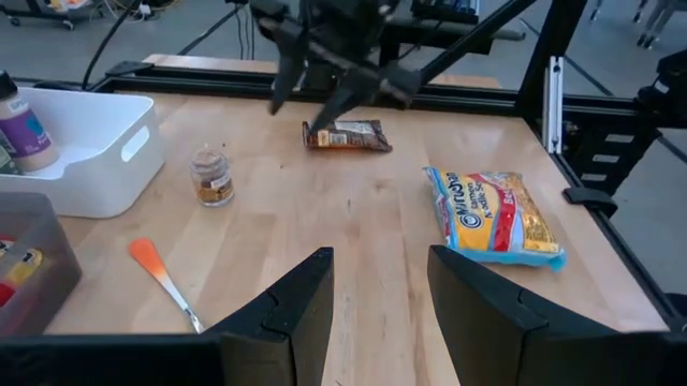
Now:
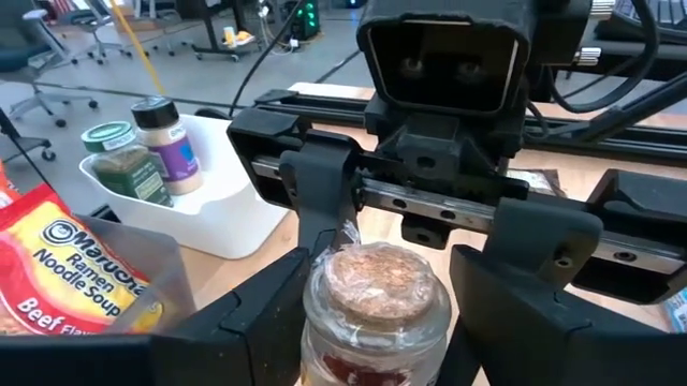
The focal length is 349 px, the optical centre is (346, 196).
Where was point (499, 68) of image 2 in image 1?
moved
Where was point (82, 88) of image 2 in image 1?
out of view
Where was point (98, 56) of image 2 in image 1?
out of view
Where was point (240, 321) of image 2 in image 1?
on the gripper
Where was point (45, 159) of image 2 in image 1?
out of view
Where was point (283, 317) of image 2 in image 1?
on the gripper
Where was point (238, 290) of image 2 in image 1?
on the gripper
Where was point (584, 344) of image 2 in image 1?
on the gripper
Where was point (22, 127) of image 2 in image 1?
out of view
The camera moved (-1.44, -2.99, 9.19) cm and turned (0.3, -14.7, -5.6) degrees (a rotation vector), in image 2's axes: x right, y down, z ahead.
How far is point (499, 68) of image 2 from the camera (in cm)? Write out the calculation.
In image 1: it moved, so can't triangulate
Estimated depth ~ 10.7 cm
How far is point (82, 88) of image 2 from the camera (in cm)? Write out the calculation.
In image 1: out of view, so can't triangulate
Estimated depth ~ 275.9 cm
